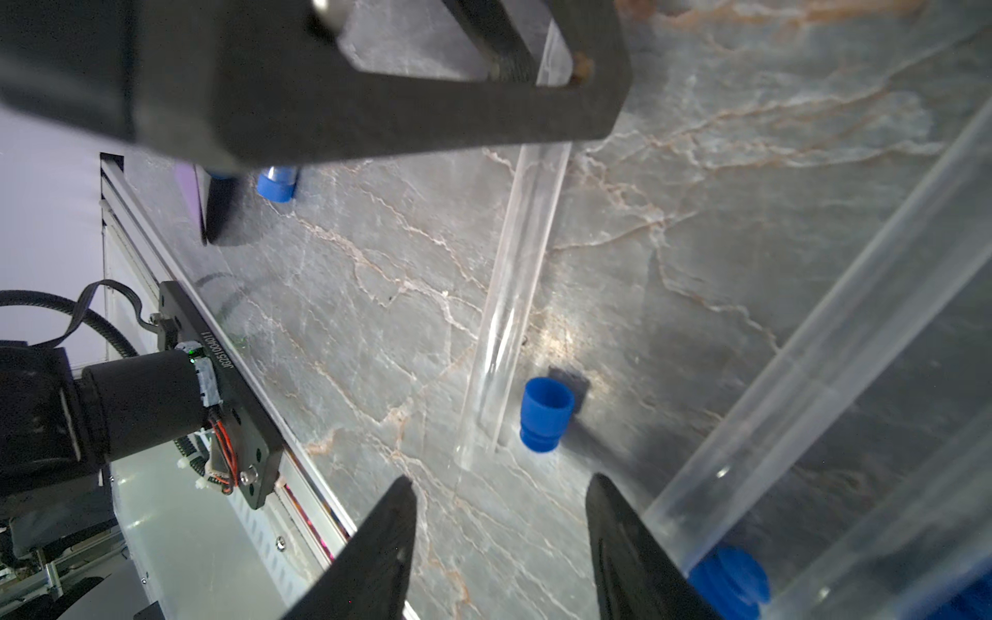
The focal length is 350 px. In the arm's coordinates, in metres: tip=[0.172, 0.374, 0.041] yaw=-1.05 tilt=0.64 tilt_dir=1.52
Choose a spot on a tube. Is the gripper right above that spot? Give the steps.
Tube: pixel (832, 347)
Where the gripper would land: (549, 446)
Gap right in the picture ≈ 0.070 m
Gap up in the picture ≈ 0.043 m
Picture right, in the arm's axes = (cos(yaw), sin(yaw)) = (cos(-1.05), sin(-1.05)) = (0.498, -0.867)
Picture up, in the arm's axes = (-sin(yaw), cos(yaw)) = (0.867, 0.498)
Move = gap right × picture right + gap up × picture up = 0.070 × (0.498, -0.867) + 0.043 × (0.867, 0.498) = (0.072, -0.039) m
Goal = tip + move = (0.172, 0.374) + (0.072, -0.039) = (0.244, 0.335) m
Distance to move = √(0.072² + (-0.039)²) = 0.082 m
Lined up (within 0.02 m)? 0.082 ≥ 0.02, so no
